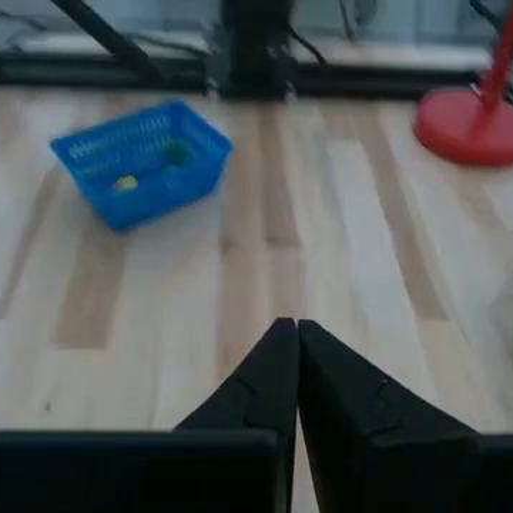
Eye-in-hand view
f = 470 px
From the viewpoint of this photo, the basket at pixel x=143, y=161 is 52.6 cm away.
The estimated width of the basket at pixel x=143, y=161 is 15.3 cm.
